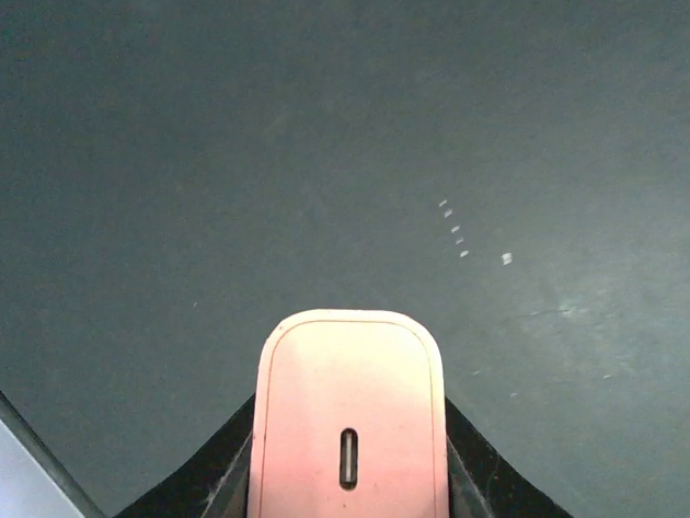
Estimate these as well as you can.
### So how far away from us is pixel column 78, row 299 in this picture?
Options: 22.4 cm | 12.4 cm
22.4 cm

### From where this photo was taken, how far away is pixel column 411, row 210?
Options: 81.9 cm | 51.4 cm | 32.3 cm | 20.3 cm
20.3 cm

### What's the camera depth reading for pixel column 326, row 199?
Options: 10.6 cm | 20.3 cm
20.3 cm

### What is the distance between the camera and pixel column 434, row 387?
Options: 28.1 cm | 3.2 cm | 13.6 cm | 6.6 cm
6.6 cm

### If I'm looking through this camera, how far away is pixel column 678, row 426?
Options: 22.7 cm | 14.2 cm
22.7 cm

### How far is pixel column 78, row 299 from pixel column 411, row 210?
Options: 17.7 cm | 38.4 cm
17.7 cm

